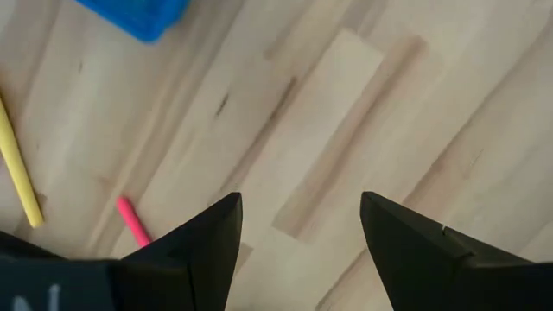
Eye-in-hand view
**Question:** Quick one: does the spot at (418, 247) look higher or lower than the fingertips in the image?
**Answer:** Lower.

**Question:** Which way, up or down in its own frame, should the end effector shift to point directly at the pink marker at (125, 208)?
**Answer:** Down.

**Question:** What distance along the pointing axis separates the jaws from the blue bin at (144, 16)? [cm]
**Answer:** 7.7cm.

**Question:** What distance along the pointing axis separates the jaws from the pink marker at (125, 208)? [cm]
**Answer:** 12.2cm.

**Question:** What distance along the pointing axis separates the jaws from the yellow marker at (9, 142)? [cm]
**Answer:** 11.8cm.

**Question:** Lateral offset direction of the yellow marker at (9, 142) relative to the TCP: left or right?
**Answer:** Left.

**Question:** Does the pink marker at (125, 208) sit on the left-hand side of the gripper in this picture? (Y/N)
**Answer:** Y.

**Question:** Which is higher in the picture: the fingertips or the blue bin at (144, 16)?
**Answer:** The blue bin at (144, 16).

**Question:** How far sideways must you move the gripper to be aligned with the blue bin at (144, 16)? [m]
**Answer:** Left: 0.086m.

